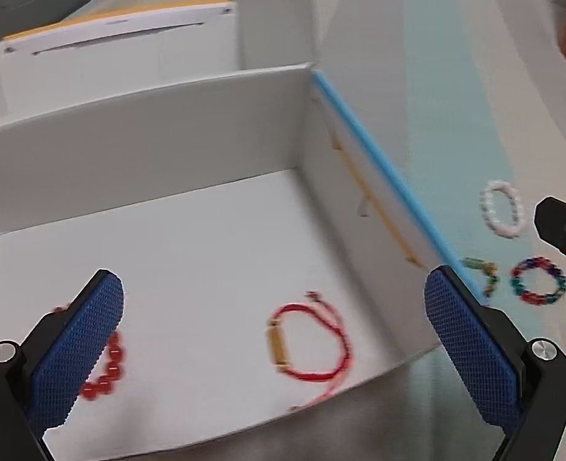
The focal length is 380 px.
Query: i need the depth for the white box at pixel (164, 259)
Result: about 30.6 cm
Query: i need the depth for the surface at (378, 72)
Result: about 52.4 cm
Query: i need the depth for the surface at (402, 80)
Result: about 51.8 cm
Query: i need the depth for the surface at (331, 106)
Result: about 27.1 cm
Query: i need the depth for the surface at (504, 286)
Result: about 31.3 cm
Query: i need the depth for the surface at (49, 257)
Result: about 29.0 cm
